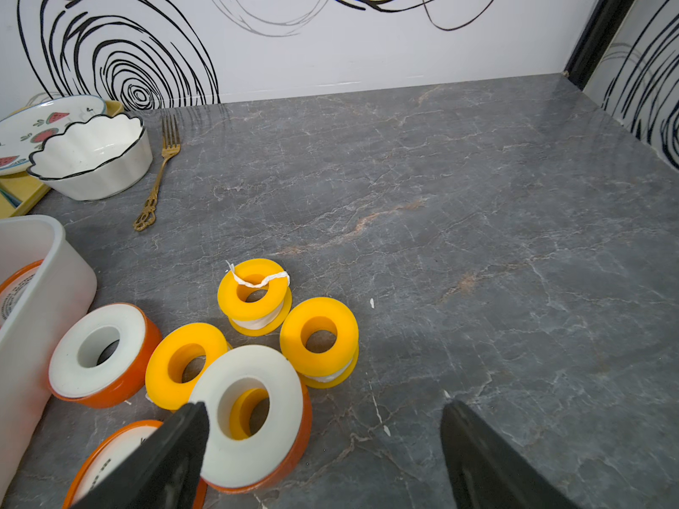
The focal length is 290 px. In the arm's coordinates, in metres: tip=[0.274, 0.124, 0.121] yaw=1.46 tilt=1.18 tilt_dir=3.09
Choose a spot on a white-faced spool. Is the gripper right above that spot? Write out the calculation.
White-faced spool: at (286, 418)
Spot straight below the gripper: (349, 463)
Offset right in the image ≈ -0.031 m
Offset up in the image ≈ 0.015 m
Image right, in the arm's axes = (cos(yaw), sin(yaw)) = (cos(1.46), sin(1.46)) = (0.111, 0.994)
Image up, in the arm's axes = (-sin(yaw), cos(yaw)) = (-0.994, 0.111)
Move = offset right × image right + offset up × image up = -0.031 × (0.111, 0.994) + 0.015 × (-0.994, 0.111) = (-0.018, -0.029) m
Target = tip + move = (0.274, 0.124) + (-0.018, -0.029) = (0.256, 0.095) m
Length of the move = √((-0.018)² + (-0.029)²) = 0.034 m
Lined up (within 0.02 m)? 0.034 ≥ 0.02, so no
